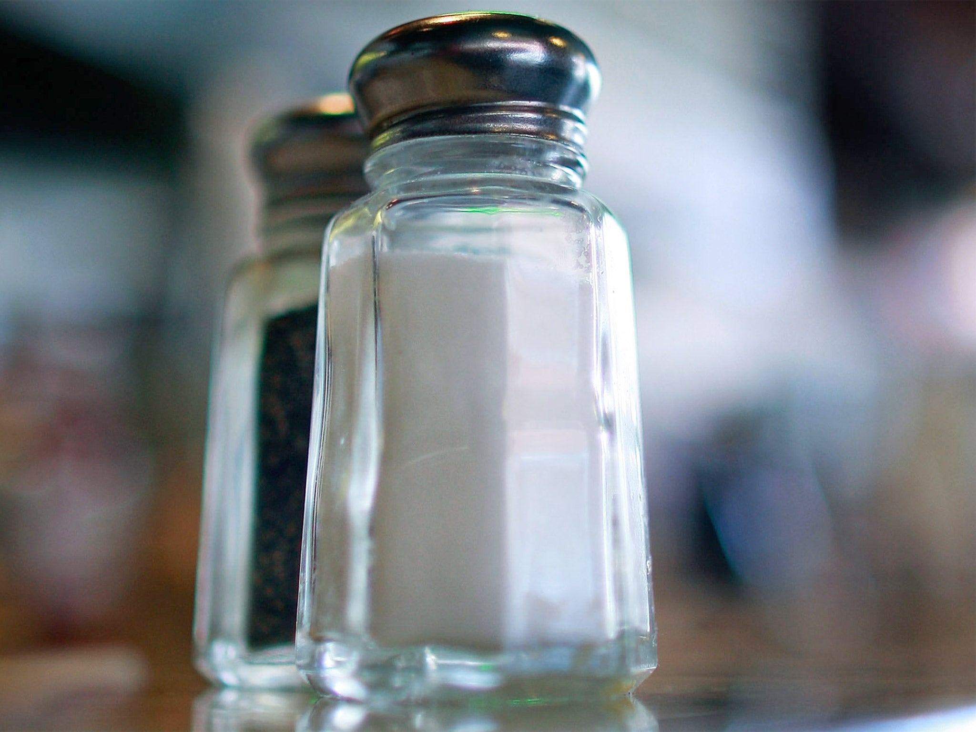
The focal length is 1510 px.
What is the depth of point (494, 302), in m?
0.190
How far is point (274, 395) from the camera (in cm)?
22.7
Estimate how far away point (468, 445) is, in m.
0.185
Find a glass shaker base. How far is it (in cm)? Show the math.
Location: (477, 669)
Opposite edges: (301, 669), (656, 664)
Apparent size = √((656 − 301)² + (669 − 664)²) = 355 px
Actual size ≈ 4.2 cm
Depth = focal length × actual size ÷ apparent size = 1510 × 4.2 ÷ 355 = 17.9 cm
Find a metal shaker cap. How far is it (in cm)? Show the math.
Location: (474, 78)
Opposite edges: (350, 82), (599, 76)
Apparent size = √((599 − 350)² + (82 − 76)²) = 249 px
Actual size ≈ 3.2 cm
Depth = focal length × actual size ÷ apparent size = 1510 × 3.2 ÷ 249 = 19.4 cm
